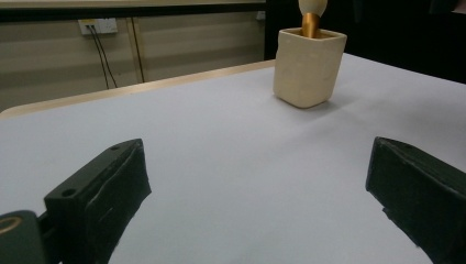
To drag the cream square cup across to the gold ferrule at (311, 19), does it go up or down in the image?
up

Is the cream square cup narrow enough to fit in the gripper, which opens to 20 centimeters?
yes

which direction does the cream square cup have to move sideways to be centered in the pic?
left

